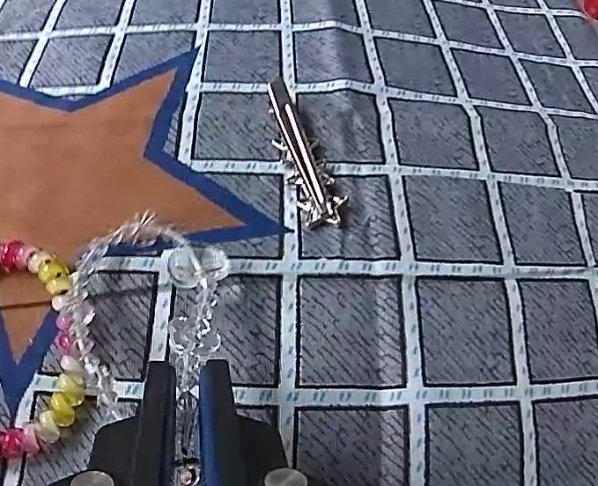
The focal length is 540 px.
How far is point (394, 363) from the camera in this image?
16.2cm

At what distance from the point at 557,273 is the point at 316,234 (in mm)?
92

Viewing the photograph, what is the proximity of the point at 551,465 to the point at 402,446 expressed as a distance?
53 millimetres

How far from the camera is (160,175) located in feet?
0.627

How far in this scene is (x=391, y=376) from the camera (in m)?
0.161

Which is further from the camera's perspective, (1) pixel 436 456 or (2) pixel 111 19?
(2) pixel 111 19

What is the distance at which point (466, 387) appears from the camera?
0.527 ft

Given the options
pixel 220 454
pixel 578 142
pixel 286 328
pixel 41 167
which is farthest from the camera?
pixel 578 142

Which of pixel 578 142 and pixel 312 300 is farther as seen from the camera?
pixel 578 142

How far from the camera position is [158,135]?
201 mm

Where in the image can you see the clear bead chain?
(109, 312)

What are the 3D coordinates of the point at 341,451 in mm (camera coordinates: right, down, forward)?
(14, 59, 147)

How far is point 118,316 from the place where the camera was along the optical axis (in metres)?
0.162

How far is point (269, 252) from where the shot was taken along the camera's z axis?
17.7cm

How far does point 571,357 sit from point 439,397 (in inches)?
2.13

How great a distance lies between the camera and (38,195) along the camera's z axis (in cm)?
18.2

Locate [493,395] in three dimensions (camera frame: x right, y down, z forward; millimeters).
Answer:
(63, 47, 160)
